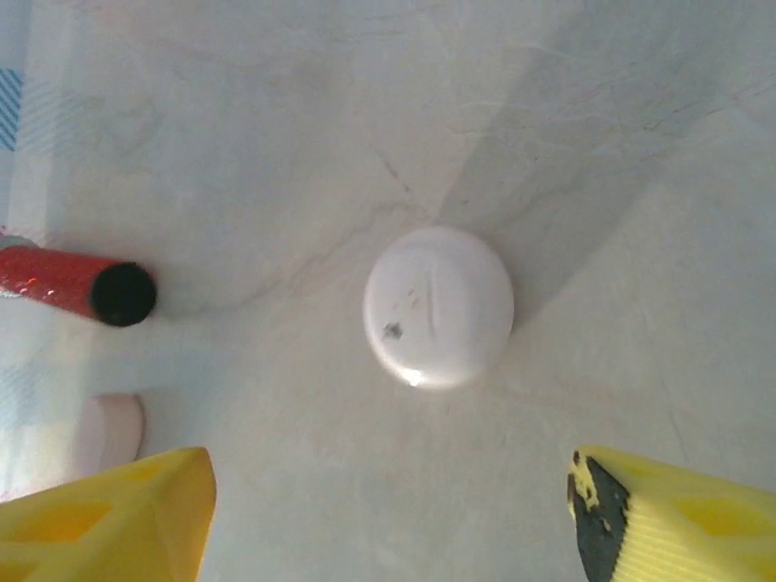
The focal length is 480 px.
1. A person stands in front of the camera, facing it. Which of their hands, right or left, is farther from the red tube?
A: right B: left
B
2. In a 180-degree rotated copy of this photo, is the gripper to the right of the red tube?
A: no B: yes
A
